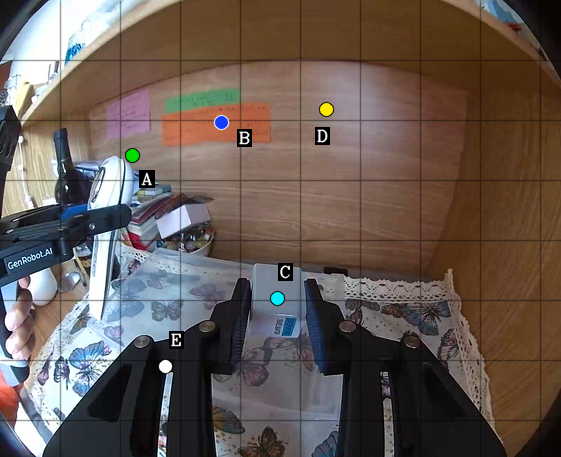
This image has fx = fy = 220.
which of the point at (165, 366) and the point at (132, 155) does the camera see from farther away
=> the point at (132, 155)
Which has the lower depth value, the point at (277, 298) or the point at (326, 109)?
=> the point at (277, 298)
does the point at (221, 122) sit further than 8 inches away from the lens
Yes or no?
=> yes
